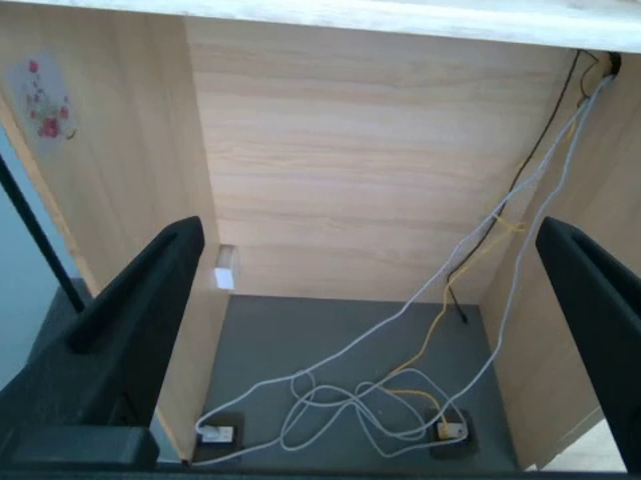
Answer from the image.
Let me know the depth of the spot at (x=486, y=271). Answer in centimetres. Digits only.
125.5
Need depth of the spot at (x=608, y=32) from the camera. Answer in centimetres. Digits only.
29.6
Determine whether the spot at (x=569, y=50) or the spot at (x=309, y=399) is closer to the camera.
spot at (x=569, y=50)
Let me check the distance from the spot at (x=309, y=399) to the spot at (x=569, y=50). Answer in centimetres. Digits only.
96.4
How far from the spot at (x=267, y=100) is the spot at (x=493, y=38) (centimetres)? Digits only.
67.9
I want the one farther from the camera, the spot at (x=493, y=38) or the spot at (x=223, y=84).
spot at (x=223, y=84)
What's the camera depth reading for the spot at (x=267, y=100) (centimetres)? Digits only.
93.1
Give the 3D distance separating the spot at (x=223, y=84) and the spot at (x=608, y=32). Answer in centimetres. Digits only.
73.9
